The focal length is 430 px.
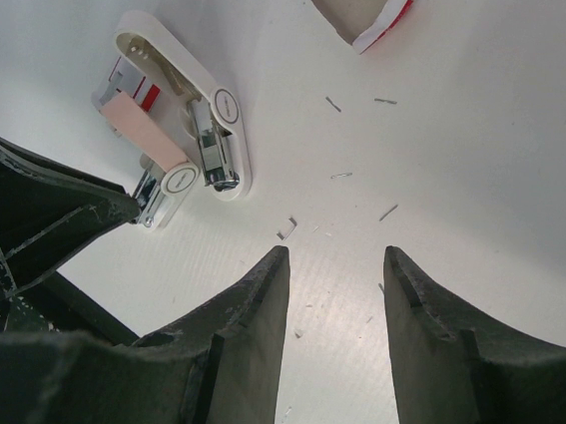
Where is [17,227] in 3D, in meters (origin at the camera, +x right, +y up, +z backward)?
(-0.124, -0.007, -0.220)

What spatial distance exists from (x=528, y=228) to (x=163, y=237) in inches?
8.95

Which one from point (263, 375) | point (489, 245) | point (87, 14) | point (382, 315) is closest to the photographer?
point (263, 375)

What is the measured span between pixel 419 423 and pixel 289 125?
0.636 ft

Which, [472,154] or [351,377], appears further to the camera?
[351,377]

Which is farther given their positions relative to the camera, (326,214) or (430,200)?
(326,214)

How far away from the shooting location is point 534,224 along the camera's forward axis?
18.5 cm

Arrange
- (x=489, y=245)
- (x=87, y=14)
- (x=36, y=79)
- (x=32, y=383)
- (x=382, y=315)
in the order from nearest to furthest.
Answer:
(x=32, y=383), (x=489, y=245), (x=382, y=315), (x=87, y=14), (x=36, y=79)

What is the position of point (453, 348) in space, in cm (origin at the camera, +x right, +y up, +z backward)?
(2.7, -2.1, -6.4)

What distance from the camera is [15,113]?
1.266 feet

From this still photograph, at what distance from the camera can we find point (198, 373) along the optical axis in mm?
53

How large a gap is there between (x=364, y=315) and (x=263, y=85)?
0.146 m

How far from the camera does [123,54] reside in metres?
0.228

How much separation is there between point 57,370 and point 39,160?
227mm

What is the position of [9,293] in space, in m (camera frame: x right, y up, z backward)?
(-0.127, -0.038, -0.220)

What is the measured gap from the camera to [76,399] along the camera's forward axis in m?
0.036

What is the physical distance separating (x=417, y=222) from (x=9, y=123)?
355mm

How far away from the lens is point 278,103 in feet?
0.835

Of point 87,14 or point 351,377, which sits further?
point 87,14

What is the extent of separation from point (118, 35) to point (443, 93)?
0.162 metres

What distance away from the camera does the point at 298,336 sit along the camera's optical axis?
25.2 cm

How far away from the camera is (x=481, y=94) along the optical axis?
0.195 metres

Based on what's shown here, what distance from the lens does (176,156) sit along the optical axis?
0.273m
